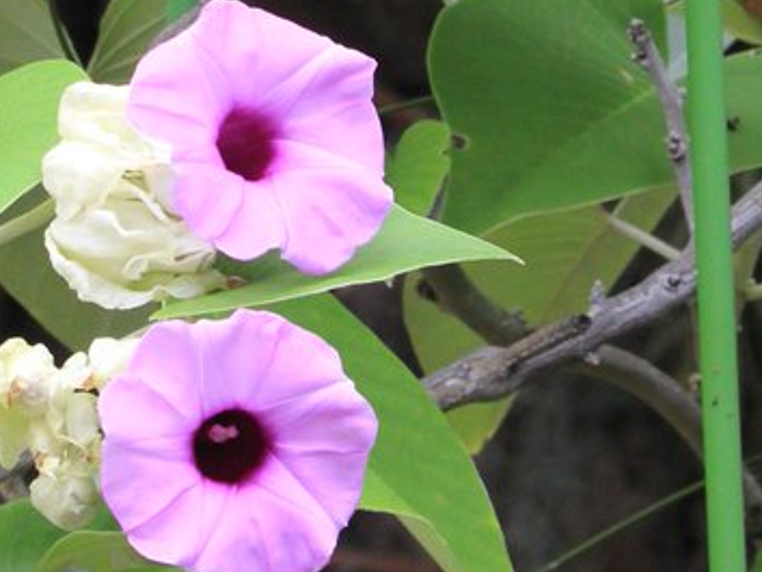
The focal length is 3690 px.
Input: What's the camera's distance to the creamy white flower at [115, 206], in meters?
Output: Its depth is about 0.941 m.
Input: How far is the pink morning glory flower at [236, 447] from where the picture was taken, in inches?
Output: 37.2 in from the camera.
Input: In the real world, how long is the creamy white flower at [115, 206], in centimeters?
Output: My estimate is 6.0 cm.
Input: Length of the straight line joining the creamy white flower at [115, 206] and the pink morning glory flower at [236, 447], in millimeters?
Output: It's about 69 mm.
